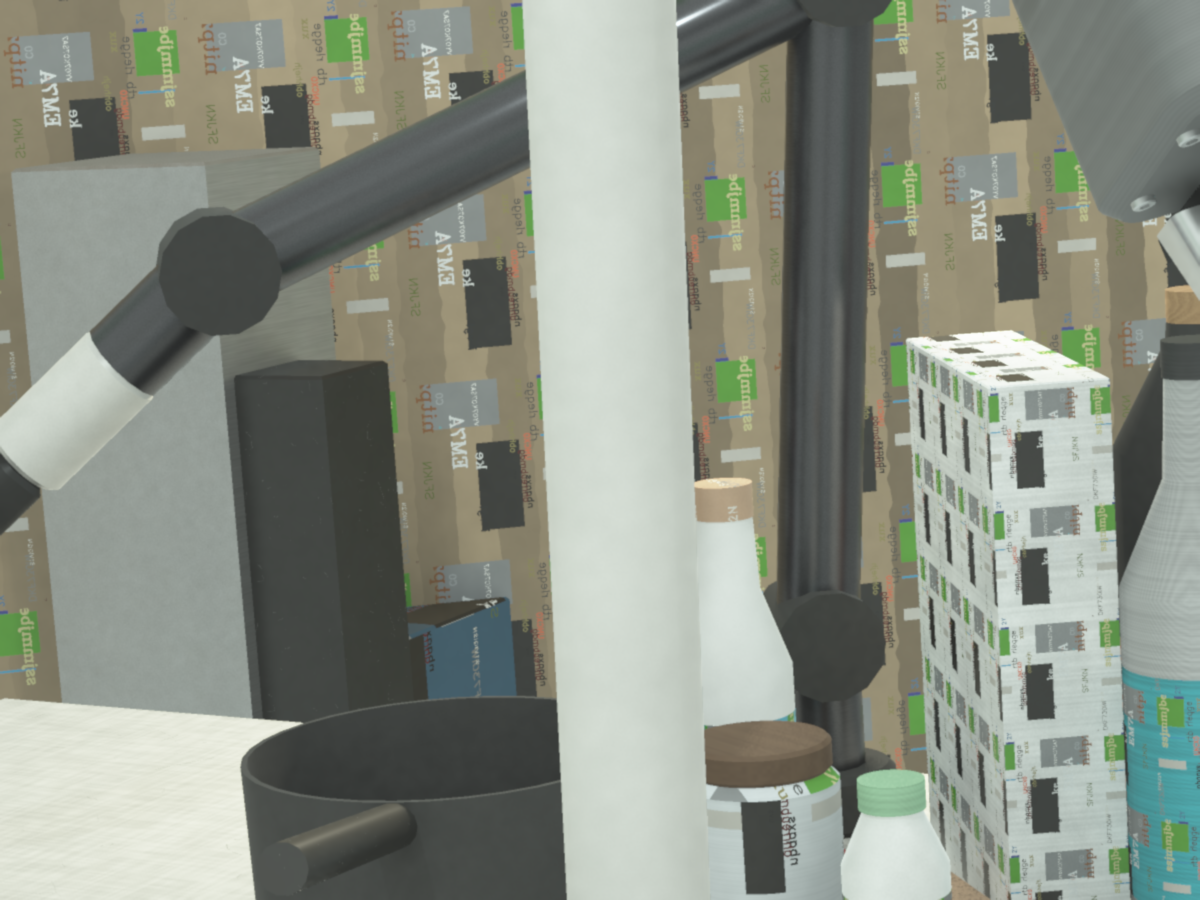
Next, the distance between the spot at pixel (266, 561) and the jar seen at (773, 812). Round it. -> The direct distance between the spot at pixel (266, 561) and the jar seen at (773, 812) works out to 2.1 m.
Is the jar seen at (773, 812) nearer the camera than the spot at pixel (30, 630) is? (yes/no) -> Yes
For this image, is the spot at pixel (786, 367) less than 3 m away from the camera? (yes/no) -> Yes
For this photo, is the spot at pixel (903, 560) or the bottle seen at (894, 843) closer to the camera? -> In the depth comparison of the spot at pixel (903, 560) and the bottle seen at (894, 843), the closer one is the bottle seen at (894, 843).
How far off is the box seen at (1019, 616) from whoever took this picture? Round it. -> From the viewpoint of this photo, the box seen at (1019, 616) is 1.4 m away.
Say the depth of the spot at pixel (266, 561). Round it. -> By my estimate, the spot at pixel (266, 561) is 3.4 m from the camera.
